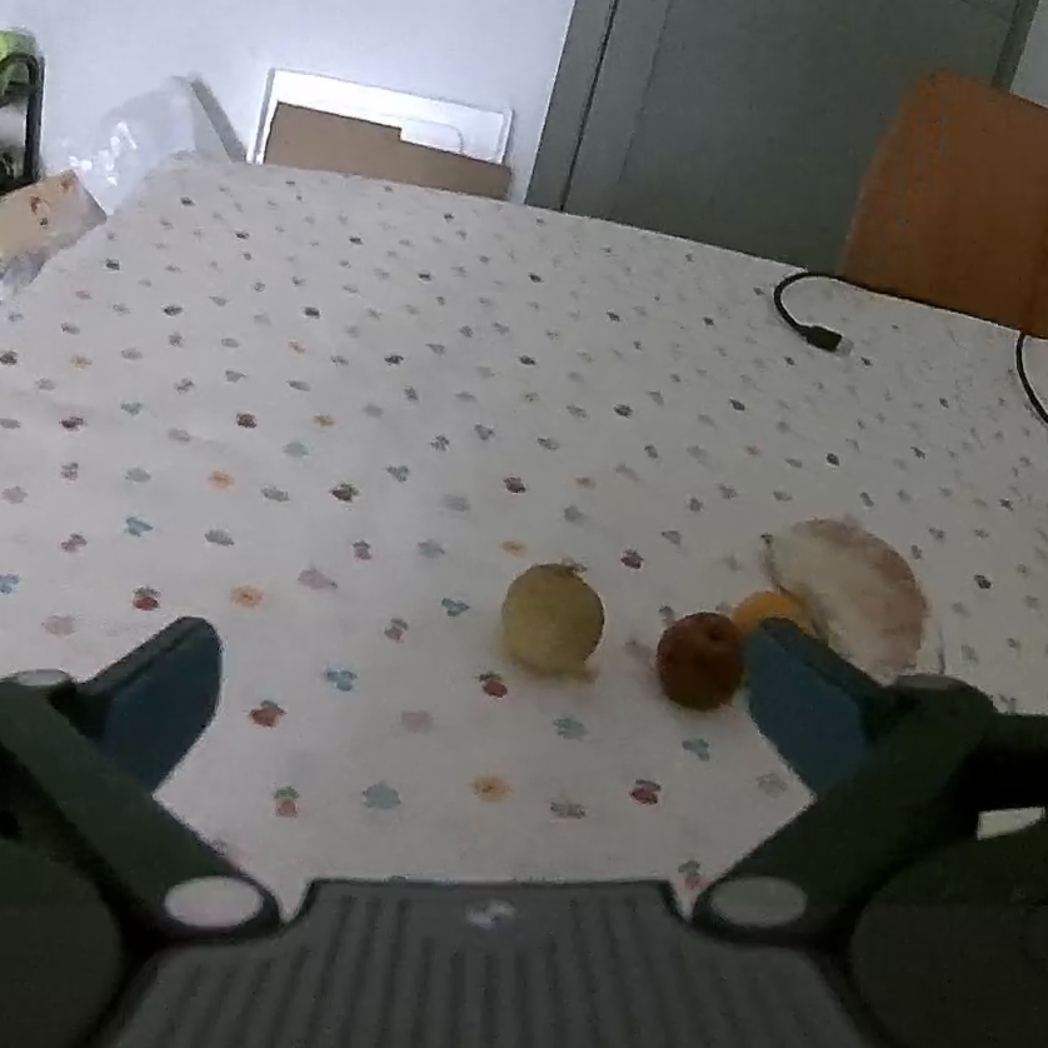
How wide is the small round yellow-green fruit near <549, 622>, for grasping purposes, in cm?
Somewhere near 2.5 cm.
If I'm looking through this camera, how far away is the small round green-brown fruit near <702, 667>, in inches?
About 8.7 in from the camera.
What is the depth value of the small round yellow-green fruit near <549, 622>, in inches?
The depth is 8.7 in.
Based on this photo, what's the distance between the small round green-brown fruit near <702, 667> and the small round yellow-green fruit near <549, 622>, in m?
Roughly 0.040 m.
